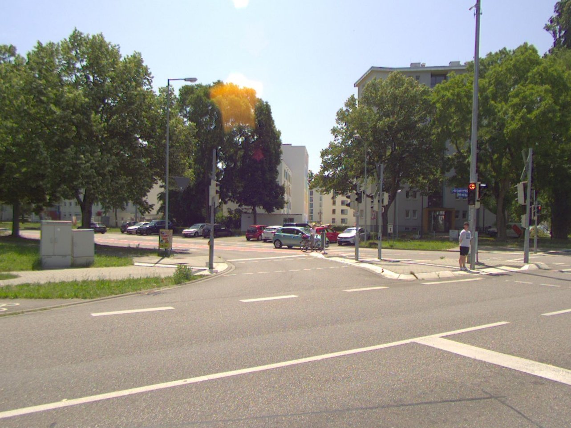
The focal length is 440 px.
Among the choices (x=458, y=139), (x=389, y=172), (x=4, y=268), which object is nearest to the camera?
(x=4, y=268)

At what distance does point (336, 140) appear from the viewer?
5374cm

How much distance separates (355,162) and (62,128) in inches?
1168

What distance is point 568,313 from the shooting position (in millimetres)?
7880

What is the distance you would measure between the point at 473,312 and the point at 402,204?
193 ft

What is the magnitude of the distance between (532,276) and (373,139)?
3340 cm

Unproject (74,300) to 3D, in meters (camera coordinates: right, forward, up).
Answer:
(-4.19, 8.41, -1.66)

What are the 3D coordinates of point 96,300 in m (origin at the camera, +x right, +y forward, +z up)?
(-3.82, 8.59, -1.68)

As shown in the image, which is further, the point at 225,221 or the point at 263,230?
the point at 225,221

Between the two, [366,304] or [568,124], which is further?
[568,124]

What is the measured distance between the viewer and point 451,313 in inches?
304

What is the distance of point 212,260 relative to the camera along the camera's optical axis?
18601mm

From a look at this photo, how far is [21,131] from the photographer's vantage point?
74.3 ft

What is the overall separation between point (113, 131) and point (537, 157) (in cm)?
3705

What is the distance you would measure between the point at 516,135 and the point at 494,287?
31.8 m

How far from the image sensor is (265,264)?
17.3m

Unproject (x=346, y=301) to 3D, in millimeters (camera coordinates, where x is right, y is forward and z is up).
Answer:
(1199, 8802, -1686)

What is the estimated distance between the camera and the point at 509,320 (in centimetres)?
716

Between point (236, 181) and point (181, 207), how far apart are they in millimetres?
9811

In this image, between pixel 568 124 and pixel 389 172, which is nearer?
pixel 568 124

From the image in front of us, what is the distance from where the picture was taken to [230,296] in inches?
353

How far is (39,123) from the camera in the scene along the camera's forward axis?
76.2 feet

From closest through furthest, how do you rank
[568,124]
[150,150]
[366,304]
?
[366,304]
[150,150]
[568,124]
